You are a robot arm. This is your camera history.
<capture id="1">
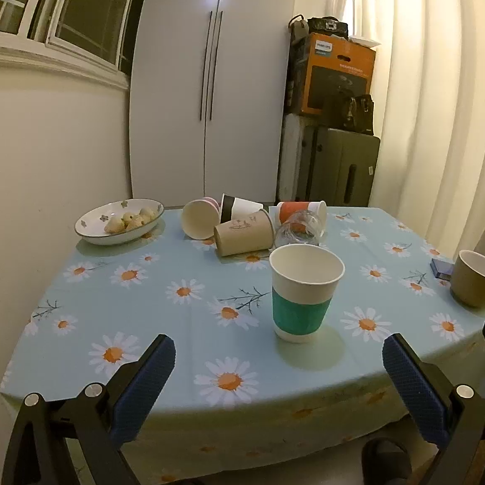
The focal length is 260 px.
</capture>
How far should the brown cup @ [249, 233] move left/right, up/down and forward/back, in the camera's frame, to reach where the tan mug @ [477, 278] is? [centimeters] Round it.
right by 36, down by 7 and back by 8
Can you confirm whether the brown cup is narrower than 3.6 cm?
no
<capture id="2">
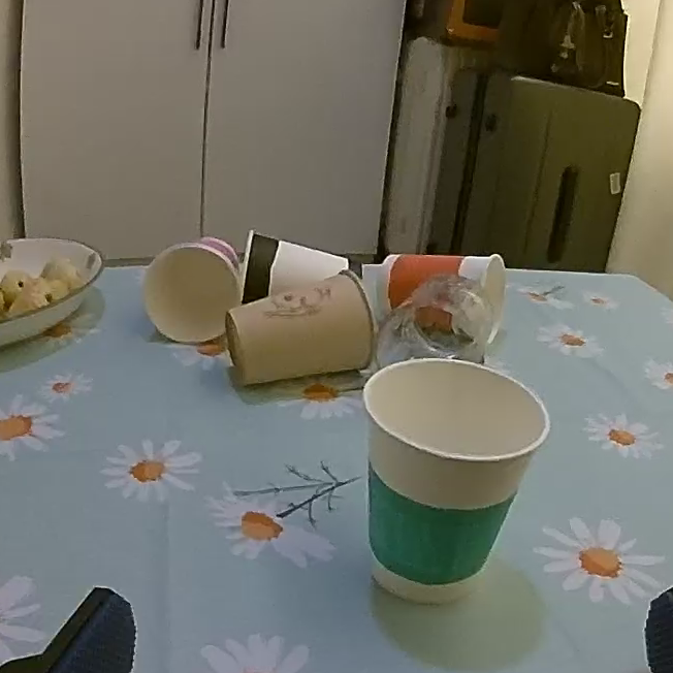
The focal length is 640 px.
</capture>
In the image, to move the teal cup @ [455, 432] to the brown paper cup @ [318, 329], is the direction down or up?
up
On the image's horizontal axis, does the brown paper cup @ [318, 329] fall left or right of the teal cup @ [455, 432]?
left
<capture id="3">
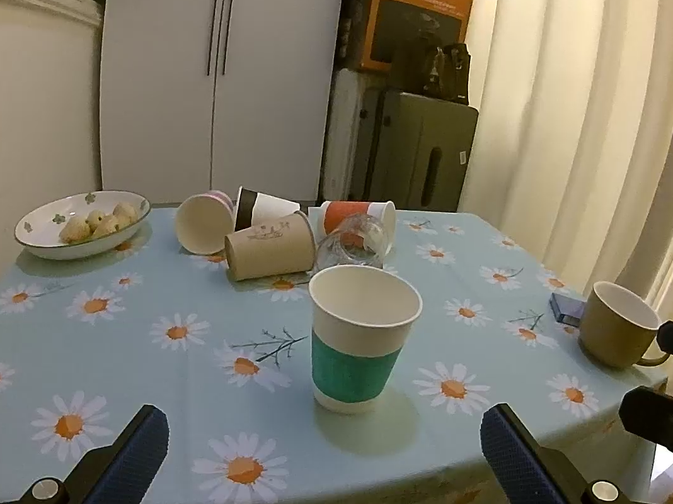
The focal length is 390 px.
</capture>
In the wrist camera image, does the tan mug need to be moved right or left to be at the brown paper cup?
left
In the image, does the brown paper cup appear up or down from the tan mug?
up
